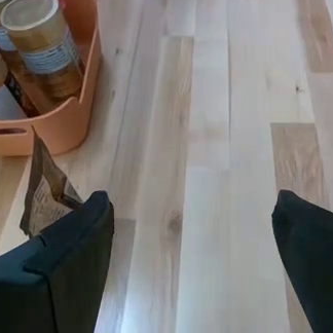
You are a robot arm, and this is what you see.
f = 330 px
**Could you tell me how far to the left or right the pouch at pixel 44,189 is from the fingers?
(A) 9.5 cm right
(B) 9.5 cm left**
B

**fingertips to the pouch at pixel 44,189, forward component along the gripper's axis only?
(A) 12.0 cm
(B) 7.0 cm**
A

